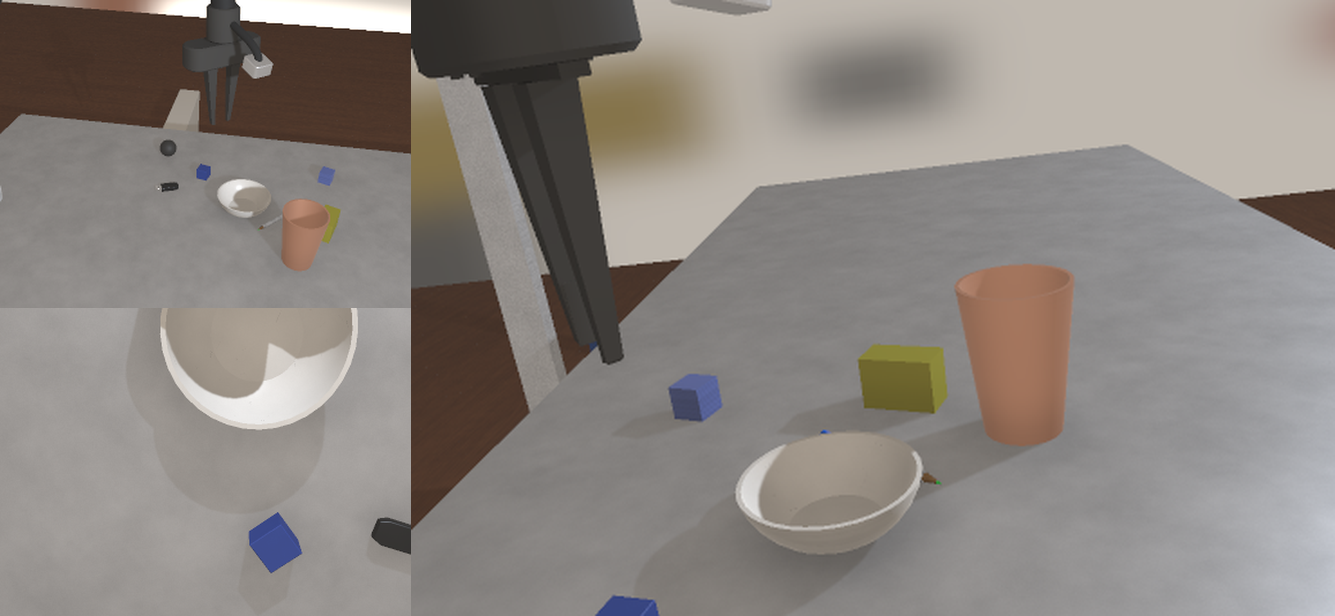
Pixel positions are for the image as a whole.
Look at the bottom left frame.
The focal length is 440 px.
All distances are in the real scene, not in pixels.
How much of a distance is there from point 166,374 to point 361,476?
14.4 centimetres

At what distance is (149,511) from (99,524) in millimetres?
36

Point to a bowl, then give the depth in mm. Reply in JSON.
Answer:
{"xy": [258, 331], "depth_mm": 272}

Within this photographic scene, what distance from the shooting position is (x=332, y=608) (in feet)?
1.028

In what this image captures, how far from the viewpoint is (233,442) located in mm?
292

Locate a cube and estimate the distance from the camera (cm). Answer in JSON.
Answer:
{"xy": [274, 542], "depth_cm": 28.0}

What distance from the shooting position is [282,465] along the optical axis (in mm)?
293

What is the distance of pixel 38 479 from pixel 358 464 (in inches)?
8.48

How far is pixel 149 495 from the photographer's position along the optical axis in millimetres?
305

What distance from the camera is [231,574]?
314 mm

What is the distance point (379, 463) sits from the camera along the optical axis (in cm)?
28.7

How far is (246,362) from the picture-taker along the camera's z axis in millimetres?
276

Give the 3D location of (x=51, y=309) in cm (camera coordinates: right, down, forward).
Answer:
(-9.5, -9.5, 28.3)

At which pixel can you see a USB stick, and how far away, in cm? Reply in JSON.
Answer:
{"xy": [407, 537], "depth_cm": 28.7}

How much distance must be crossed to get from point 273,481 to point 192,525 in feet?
0.209

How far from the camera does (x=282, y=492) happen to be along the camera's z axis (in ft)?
0.975

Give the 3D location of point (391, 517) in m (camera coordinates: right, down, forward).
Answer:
(0.126, 0.038, 0.295)
